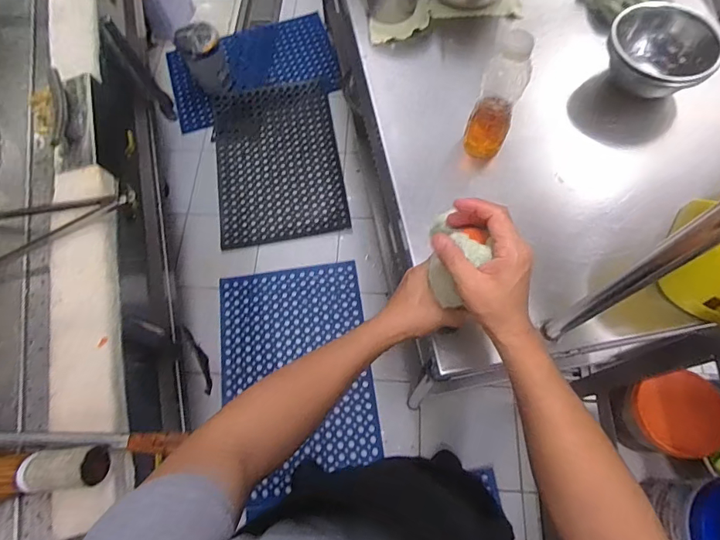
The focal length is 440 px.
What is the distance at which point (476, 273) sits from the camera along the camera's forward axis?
0.426 m

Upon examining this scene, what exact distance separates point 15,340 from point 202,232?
92.6 centimetres

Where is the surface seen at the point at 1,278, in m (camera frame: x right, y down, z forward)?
(-0.628, 0.014, 0.768)

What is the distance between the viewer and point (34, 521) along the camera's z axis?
0.636 m

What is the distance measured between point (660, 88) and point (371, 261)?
102.1 centimetres

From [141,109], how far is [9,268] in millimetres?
674

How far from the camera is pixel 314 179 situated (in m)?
1.708

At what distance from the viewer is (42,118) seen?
917 mm

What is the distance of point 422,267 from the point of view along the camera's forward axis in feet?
1.794

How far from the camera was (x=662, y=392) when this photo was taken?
2.427 ft

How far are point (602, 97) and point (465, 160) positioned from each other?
285 mm

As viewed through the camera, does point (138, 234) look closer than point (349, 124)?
Yes

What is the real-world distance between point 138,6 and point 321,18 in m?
0.853

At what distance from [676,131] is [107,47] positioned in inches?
51.57

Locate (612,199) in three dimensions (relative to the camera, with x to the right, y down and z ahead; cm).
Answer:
(41.7, -11.7, 71.7)

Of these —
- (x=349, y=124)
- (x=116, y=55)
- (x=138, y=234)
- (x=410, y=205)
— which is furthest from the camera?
(x=349, y=124)

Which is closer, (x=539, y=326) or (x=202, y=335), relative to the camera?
(x=539, y=326)

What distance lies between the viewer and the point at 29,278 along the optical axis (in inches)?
30.01

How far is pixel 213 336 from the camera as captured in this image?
1.474 m

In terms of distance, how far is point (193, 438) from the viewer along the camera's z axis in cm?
40.3

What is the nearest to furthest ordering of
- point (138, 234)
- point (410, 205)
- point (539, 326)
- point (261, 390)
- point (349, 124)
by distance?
1. point (261, 390)
2. point (539, 326)
3. point (410, 205)
4. point (138, 234)
5. point (349, 124)

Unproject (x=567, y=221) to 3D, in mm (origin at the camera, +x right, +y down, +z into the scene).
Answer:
(330, -77, 692)

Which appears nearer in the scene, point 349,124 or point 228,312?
point 228,312
